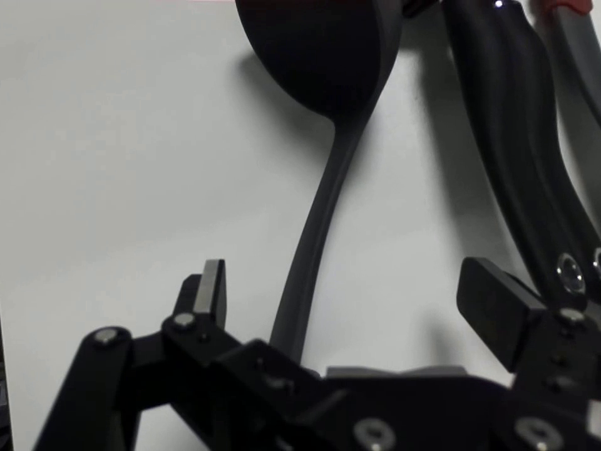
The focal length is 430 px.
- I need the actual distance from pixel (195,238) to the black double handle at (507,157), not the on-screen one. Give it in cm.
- 14.2 centimetres
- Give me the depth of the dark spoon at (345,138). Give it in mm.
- 186 millimetres
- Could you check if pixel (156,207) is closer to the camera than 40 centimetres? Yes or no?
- yes
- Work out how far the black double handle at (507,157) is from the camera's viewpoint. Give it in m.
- 0.166 metres
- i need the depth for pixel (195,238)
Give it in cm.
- 21.6 centimetres
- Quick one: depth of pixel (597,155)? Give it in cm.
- 19.4 centimetres
